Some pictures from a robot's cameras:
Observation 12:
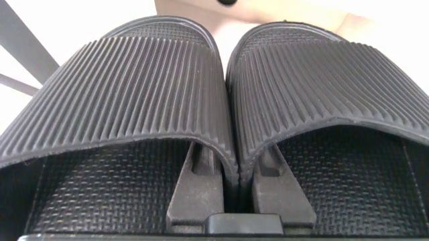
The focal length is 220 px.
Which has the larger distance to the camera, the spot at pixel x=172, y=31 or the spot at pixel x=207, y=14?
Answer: the spot at pixel x=207, y=14
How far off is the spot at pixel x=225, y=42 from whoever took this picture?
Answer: roughly 0.547 m
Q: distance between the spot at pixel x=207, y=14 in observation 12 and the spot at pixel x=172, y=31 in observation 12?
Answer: roughly 0.500 m
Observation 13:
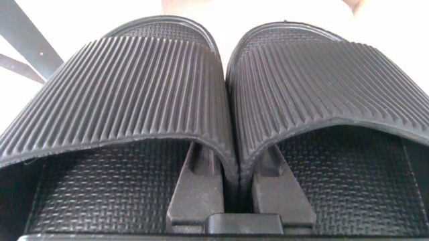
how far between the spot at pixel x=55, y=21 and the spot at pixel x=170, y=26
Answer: roughly 0.374 m
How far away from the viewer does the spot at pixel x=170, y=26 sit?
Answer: roughly 0.156 m
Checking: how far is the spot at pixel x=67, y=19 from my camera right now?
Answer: roughly 0.387 m
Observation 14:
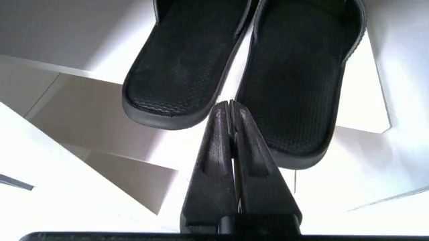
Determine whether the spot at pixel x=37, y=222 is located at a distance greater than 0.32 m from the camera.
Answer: yep
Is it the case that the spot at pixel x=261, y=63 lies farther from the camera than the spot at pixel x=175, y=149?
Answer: nope
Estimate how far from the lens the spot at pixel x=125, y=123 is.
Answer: roughly 0.442 m
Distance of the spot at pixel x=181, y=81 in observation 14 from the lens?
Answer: roughly 0.189 m
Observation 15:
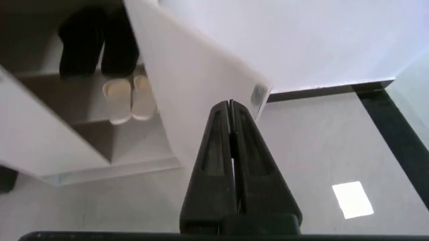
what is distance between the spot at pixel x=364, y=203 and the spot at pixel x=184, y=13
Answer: roughly 1.133 m
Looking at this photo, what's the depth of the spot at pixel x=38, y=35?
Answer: roughly 0.620 m
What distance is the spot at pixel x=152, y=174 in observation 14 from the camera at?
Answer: roughly 0.591 m
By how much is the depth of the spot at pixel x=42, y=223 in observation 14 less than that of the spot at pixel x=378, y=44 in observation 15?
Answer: 0.283 m
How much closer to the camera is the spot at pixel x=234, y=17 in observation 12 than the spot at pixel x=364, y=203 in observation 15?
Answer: 0.413 m
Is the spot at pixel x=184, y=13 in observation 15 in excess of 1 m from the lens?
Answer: nope
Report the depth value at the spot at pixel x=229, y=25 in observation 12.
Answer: roughly 0.580 m
